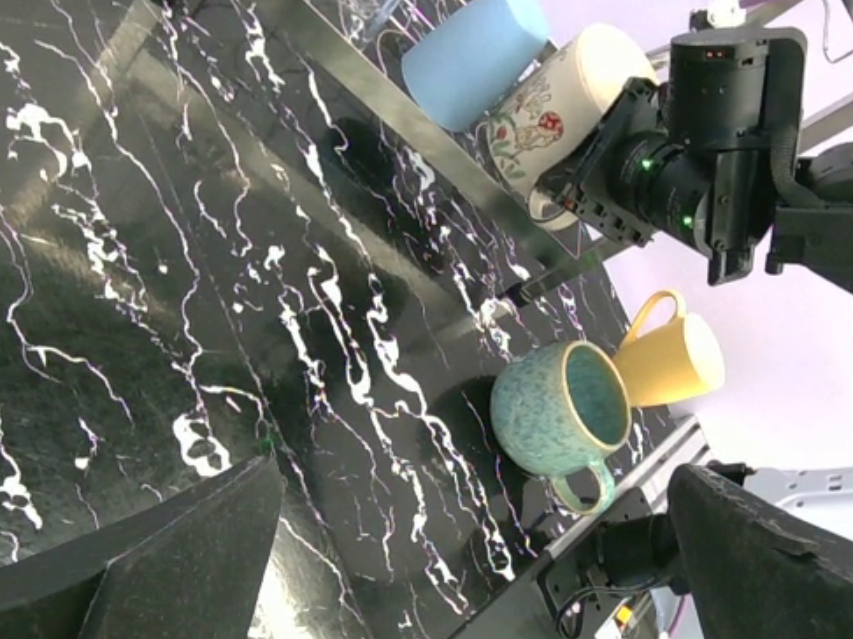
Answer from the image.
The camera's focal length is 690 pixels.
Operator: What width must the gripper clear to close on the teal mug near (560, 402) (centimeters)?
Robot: 10.6 cm
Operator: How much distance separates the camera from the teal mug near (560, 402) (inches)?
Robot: 20.3 in
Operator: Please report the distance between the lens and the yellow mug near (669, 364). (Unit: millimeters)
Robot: 682 mm
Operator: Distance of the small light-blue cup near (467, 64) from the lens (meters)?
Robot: 0.498 m
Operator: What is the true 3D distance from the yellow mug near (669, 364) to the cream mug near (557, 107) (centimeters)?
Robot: 28.1 cm
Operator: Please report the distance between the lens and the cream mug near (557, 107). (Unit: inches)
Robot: 20.4 in
